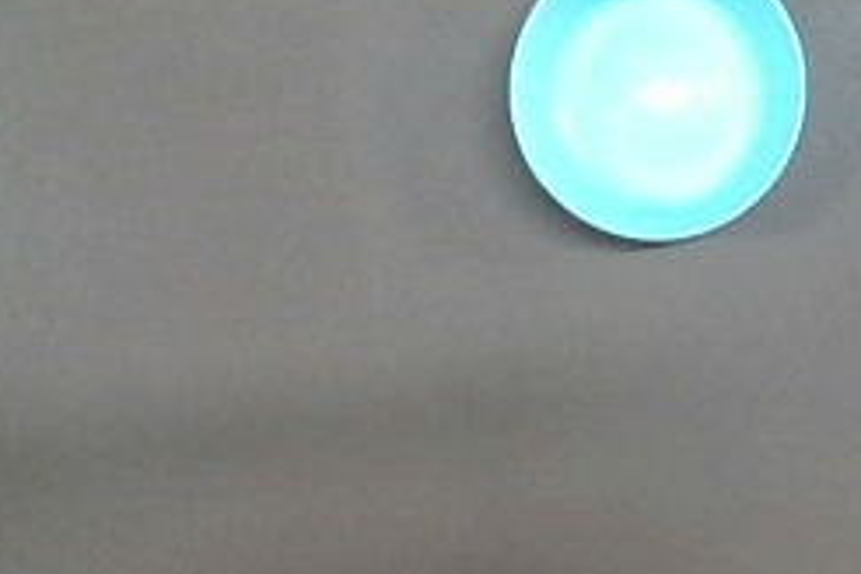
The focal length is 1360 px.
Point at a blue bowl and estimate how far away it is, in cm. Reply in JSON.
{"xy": [656, 89], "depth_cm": 58.8}
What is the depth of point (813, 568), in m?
0.62
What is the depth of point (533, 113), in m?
0.58
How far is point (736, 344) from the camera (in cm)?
60.7
